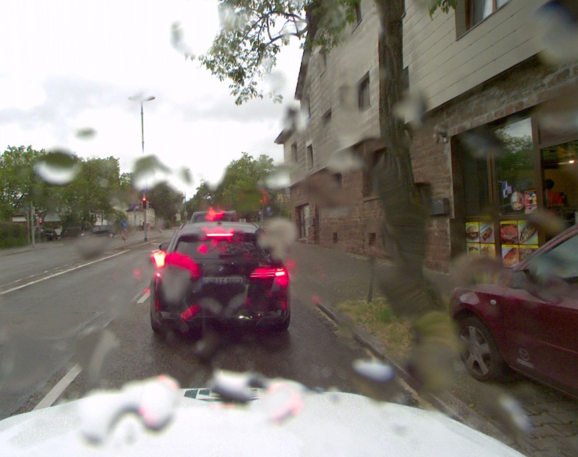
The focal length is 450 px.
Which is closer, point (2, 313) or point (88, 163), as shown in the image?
point (2, 313)

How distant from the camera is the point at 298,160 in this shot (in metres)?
24.0

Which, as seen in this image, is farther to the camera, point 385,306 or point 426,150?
point 426,150

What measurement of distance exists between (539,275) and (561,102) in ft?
17.6

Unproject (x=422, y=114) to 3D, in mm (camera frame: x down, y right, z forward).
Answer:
(-2677, 3050, 11247)

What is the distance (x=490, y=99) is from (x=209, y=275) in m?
6.66

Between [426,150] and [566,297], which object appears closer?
[566,297]

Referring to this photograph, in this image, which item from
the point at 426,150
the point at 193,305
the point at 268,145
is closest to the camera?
the point at 193,305

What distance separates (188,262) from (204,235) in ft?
1.22

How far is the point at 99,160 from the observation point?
53905 millimetres

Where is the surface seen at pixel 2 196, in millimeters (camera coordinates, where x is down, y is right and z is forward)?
(-3619, -32705, 46092)

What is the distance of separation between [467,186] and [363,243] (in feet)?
18.5

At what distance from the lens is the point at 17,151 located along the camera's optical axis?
170 ft

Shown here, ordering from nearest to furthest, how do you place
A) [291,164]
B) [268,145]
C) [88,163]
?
1. [291,164]
2. [268,145]
3. [88,163]

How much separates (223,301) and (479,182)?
22.7ft

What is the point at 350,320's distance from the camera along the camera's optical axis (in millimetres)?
6364

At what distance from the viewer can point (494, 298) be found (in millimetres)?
3938

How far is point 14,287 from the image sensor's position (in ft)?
31.4

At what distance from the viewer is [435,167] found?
11163 mm

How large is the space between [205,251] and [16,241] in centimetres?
3158

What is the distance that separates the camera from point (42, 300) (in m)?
8.21

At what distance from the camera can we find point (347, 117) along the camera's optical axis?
16164 mm

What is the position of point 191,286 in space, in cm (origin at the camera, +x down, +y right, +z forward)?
(69, -121, 533)
